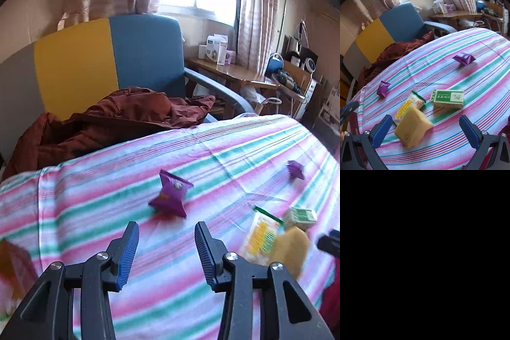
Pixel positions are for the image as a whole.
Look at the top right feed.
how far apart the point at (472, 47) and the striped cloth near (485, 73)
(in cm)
13.7 centimetres
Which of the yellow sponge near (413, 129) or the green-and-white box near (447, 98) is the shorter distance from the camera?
the yellow sponge
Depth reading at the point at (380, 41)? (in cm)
67.5 centimetres
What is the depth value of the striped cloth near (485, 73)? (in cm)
18.1 centimetres
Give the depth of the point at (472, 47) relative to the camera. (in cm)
25.0 centimetres
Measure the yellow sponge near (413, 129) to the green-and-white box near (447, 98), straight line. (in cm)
9.0 centimetres
